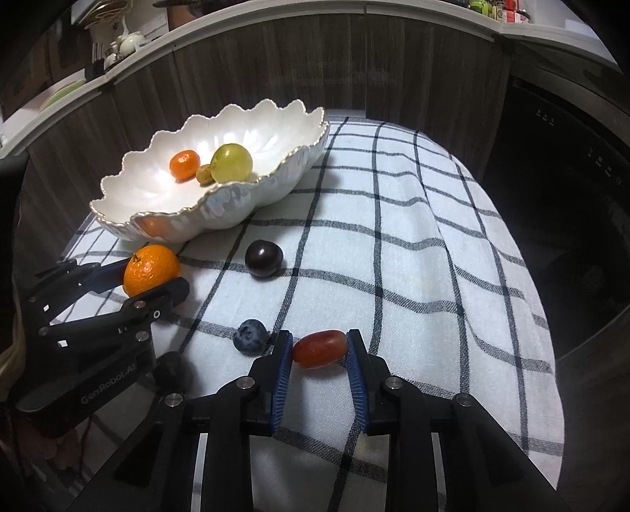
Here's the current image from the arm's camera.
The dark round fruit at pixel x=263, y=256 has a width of 0.027 m.
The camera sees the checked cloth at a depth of 0.180 m.
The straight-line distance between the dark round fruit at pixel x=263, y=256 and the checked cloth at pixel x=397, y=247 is 0.100 m.
